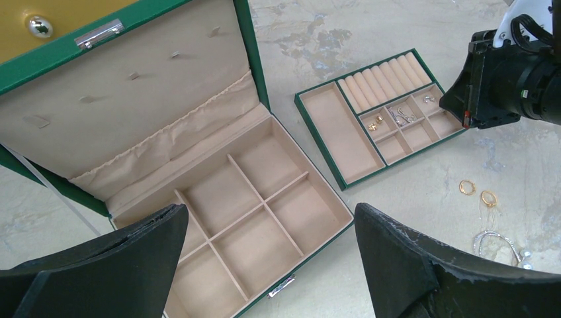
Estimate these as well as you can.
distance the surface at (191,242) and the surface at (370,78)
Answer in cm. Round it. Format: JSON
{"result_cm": 35}
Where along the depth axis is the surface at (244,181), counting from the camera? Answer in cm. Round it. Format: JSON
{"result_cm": 39}
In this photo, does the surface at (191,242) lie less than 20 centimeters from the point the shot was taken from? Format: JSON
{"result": false}
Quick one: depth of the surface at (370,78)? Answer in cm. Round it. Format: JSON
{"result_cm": 44}
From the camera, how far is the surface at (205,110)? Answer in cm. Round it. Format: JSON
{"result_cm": 31}
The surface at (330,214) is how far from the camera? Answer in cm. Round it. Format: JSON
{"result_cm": 38}
